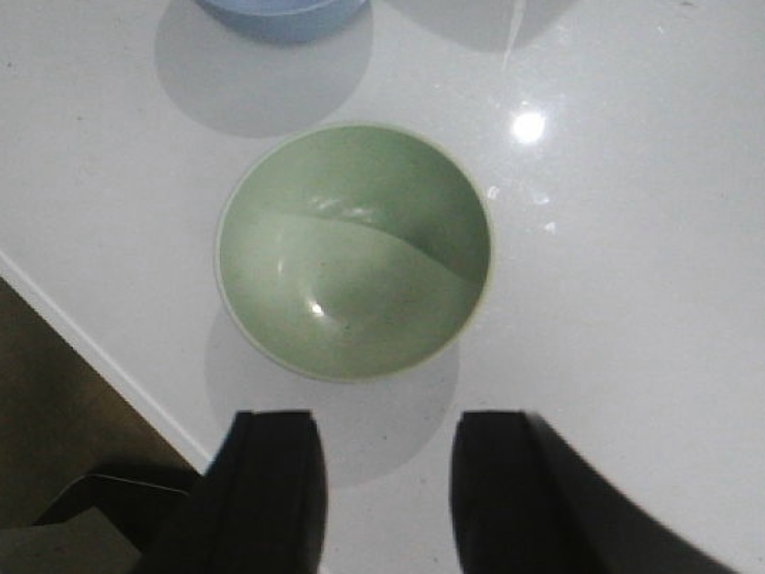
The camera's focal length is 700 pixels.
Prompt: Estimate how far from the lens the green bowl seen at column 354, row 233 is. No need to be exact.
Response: roughly 15 inches

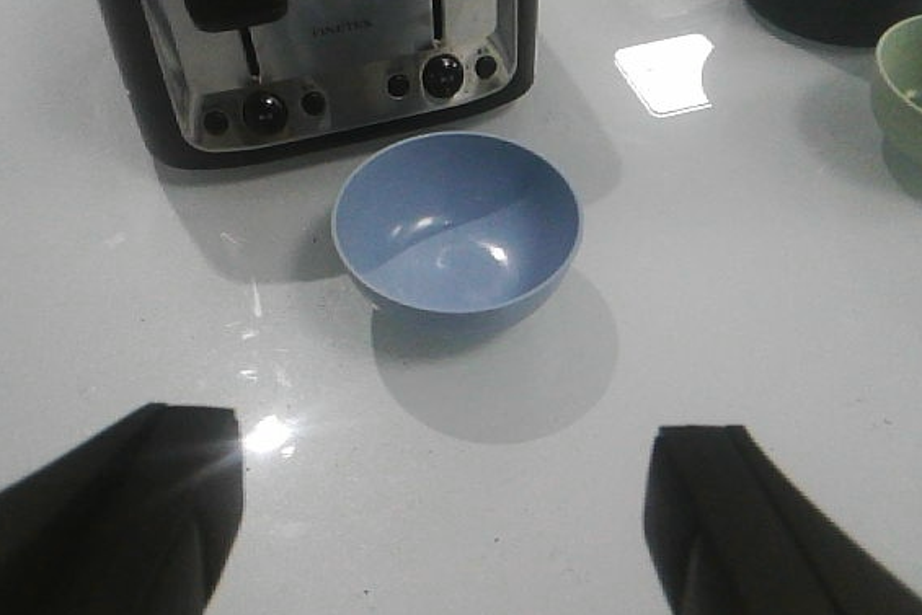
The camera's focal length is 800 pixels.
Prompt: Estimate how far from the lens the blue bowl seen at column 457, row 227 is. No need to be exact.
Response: roughly 19 inches

